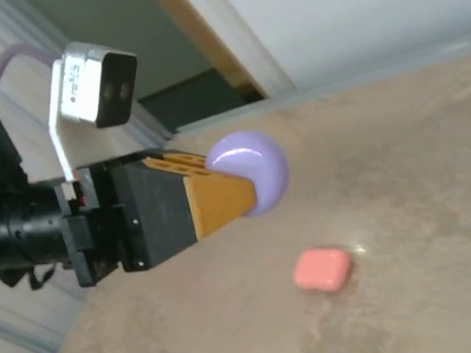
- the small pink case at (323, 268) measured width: 5.7 cm.
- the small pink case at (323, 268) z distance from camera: 44.7 cm.
